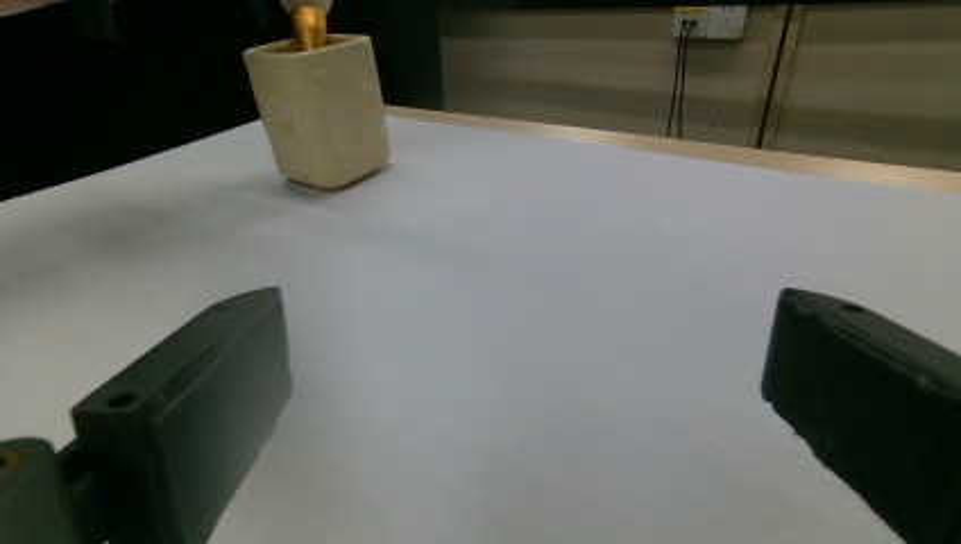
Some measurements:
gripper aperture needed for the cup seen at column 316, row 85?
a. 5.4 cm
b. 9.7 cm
b
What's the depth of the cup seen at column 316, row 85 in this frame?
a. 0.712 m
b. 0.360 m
b
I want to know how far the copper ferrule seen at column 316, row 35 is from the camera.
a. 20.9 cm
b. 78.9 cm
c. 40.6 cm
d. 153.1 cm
c
